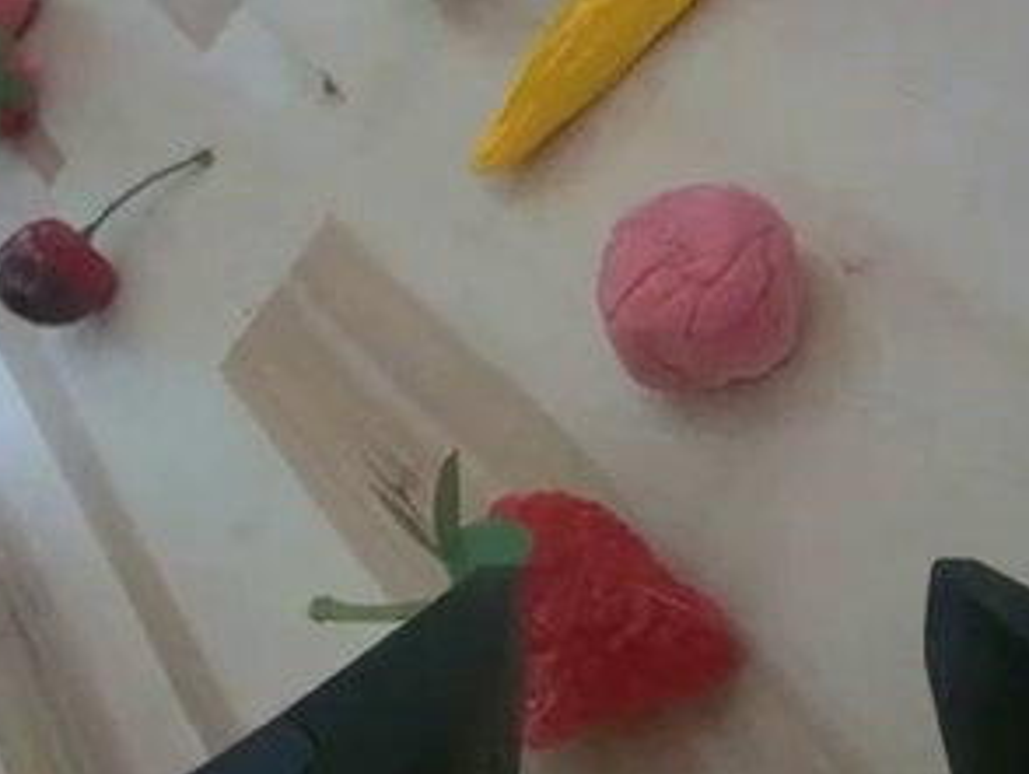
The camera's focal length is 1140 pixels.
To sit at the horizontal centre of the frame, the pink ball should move left.
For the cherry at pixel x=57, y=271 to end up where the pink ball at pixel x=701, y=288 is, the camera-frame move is 13cm right, 1cm down and 10cm back.
